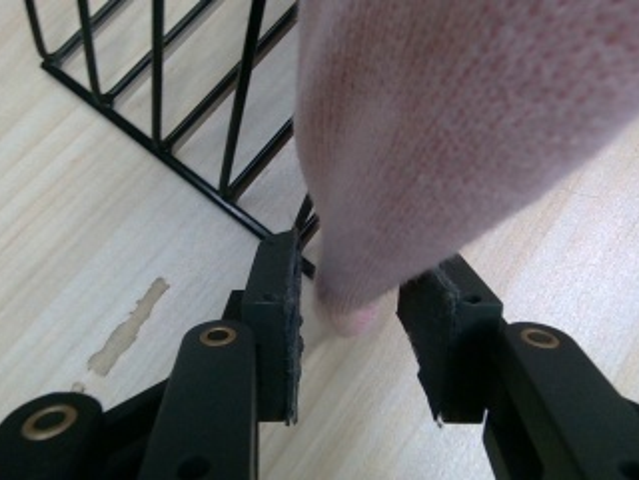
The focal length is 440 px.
In this photo, of the surface at x=350, y=73 and the surface at x=30, y=77, the one closer to the camera is the surface at x=350, y=73.
The nearer to the camera, of the surface at x=528, y=447 and the surface at x=274, y=213, is the surface at x=528, y=447.
The photo places the surface at x=538, y=293 at a depth of 6.2 inches.
Looking through the camera, the surface at x=146, y=61 is about 6.9 inches away.
